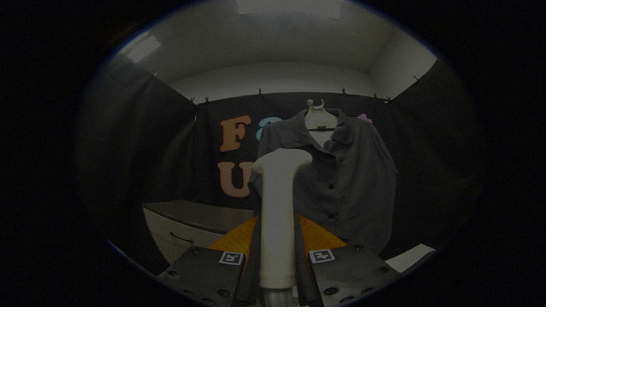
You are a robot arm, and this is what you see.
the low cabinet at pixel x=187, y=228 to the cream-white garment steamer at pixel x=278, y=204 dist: 0.453 meters
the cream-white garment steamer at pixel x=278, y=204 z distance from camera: 0.121 meters
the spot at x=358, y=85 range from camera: 1.598 meters
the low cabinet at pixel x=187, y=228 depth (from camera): 0.357 meters
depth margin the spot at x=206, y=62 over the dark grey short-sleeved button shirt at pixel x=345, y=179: 1.269 meters
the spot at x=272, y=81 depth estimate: 1.642 meters
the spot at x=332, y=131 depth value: 0.415 meters
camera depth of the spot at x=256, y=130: 1.111 meters
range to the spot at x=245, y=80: 1.664 meters
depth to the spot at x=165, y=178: 0.761 meters
